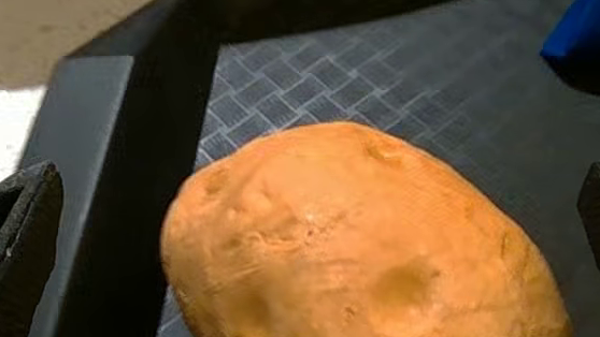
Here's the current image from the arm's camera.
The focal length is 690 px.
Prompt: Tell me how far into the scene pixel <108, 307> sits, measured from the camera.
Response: Pixel <108, 307> appears at a camera distance of 0.162 meters.

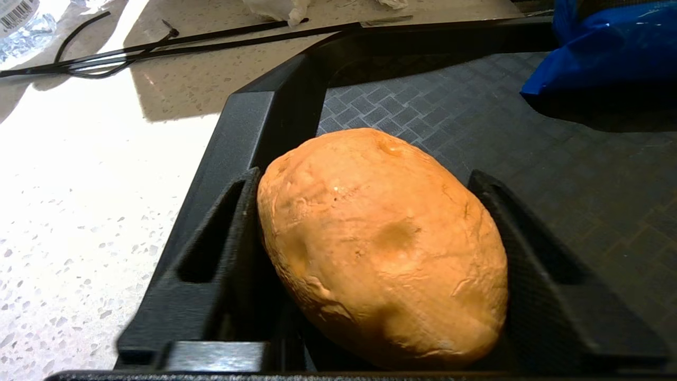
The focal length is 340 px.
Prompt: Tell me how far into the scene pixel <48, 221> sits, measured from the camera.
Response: Pixel <48, 221> appears at a camera distance of 0.189 meters.

